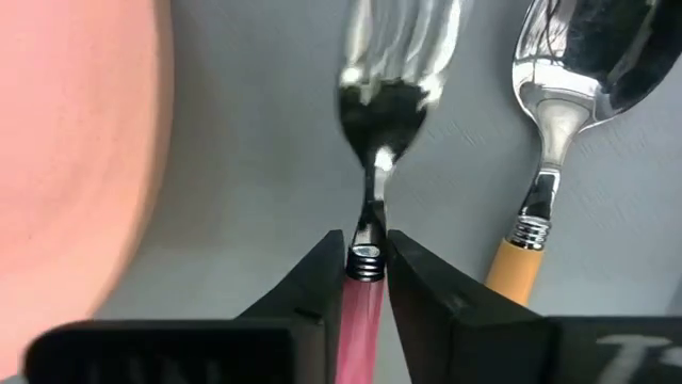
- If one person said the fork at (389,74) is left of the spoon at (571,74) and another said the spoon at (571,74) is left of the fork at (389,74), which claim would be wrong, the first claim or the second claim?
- The second claim
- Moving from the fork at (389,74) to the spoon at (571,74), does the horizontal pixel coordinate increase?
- Yes
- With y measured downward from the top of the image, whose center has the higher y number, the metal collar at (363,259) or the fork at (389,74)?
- The metal collar
